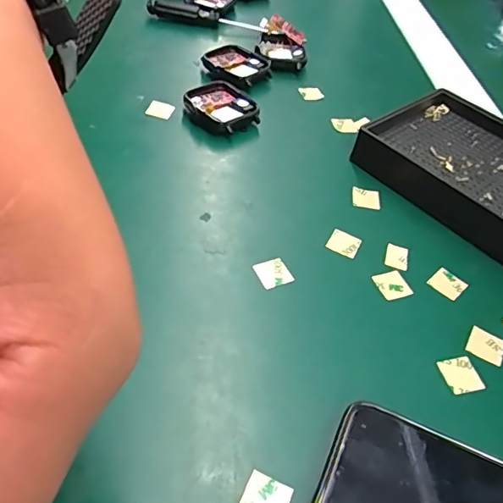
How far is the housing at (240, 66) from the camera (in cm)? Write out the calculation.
Endpoints: (204, 53), (270, 77)
Real span ~ 5.1 cm
Span in pixels = sqrt((270 - 204)**2 + (77 - 53)**2) = 70 px
Focal length ~ 490 px
Depth = focal length * real span / span in pixels = 490 * 5.1 / 70 = 35.7 cm
